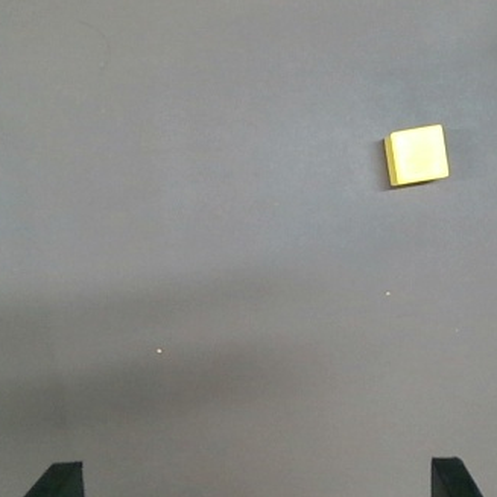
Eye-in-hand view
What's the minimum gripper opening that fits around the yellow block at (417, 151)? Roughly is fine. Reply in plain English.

The real width of the yellow block at (417, 151) is roughly 5 centimeters.

